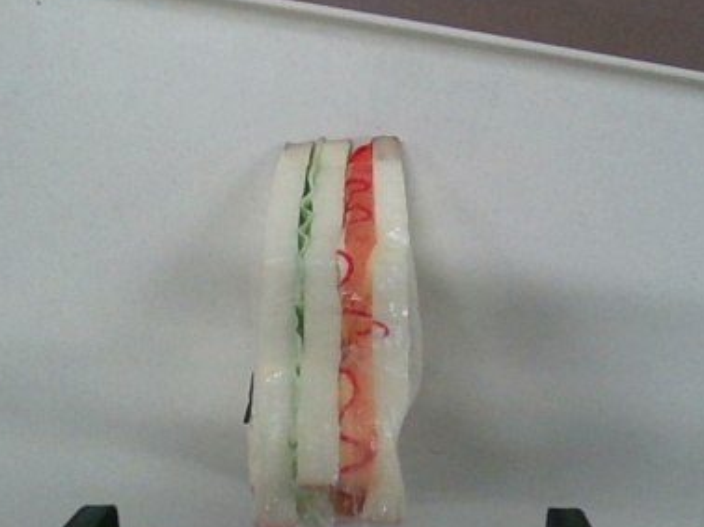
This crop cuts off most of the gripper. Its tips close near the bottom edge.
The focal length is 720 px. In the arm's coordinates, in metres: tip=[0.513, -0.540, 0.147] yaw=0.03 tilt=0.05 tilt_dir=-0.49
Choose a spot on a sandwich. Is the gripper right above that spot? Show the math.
Sandwich: pixel (338, 336)
Spot straight below the gripper: (342, 434)
Offset right in the image ≈ -0.001 m
Offset up in the image ≈ 0.025 m
Image right, in the arm's axes = (cos(yaw), sin(yaw)) = (cos(0.03), sin(0.03)) = (1.000, 0.030)
Image up, in the arm's axes = (-sin(yaw), cos(yaw)) = (-0.030, 1.000)
Move = offset right × image right + offset up × image up = -0.001 × (1.000, 0.030) + 0.025 × (-0.030, 1.000) = (-0.002, 0.025) m
Target = tip + move = (0.513, -0.540) + (-0.002, 0.025) = (0.511, -0.515) m
Length of the move = √((-0.002)² + 0.025²) = 0.025 m
Lined up (within 0.02 m)? 0.025 ≥ 0.02, so no
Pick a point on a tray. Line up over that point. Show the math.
Tray: pixel (34, 205)
Spot straight below the gripper: (342, 434)
Offset right in the image ≈ -0.122 m
Offset up in the image ≈ 0.062 m
Image right, in the arm's axes = (cos(yaw), sin(yaw)) = (cos(0.03), sin(0.03)) = (1.000, 0.030)
Image up, in the arm's axes = (-sin(yaw), cos(yaw)) = (-0.030, 1.000)
Move = offset right × image right + offset up × image up = -0.122 × (1.000, 0.030) + 0.062 × (-0.030, 1.000) = (-0.124, 0.058) m
Target = tip + move = (0.513, -0.540) + (-0.124, 0.058) = (0.389, -0.482) m
Length of the move = √((-0.124)² + 0.058²) = 0.137 m
Lined up before the move (within 0.02 m)? 0.137 ≥ 0.02, so no
